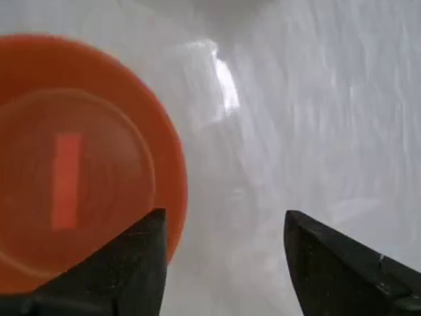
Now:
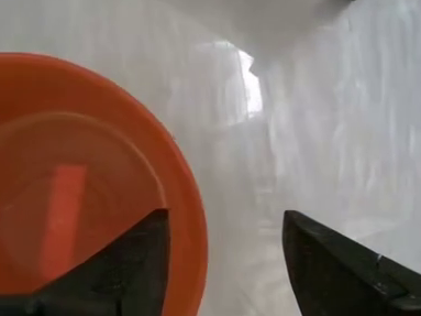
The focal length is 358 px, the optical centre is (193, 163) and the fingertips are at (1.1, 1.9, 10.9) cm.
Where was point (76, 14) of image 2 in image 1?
[58, 11]
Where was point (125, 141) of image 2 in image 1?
[121, 116]
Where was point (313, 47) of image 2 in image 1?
[265, 27]
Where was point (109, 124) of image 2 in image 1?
[101, 100]
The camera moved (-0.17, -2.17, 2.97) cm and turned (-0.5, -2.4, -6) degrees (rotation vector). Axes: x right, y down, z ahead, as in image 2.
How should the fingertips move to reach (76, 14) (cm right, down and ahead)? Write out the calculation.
Match in image 1: (58, 11)
Lens distortion: small, but the parallax is too slight for a reliable depth
Depth ≈ 16.4 cm
Right of the camera = (x − centre x) × depth ÷ focal length = (76 − 193) × 16.4 ÷ 358 = -5.4 cm
Down from the camera = (y − centre y) × depth ÷ focal length = (14 − 163) × 16.4 ÷ 358 = -6.8 cm
From the fingertips = (right, down, depth) − fingertips = (-5.4, -6.8, 16.4) − (1.1, 1.9, 10.9) = (-6.5, -8.7, 5.5) cm
Between the fingers? no
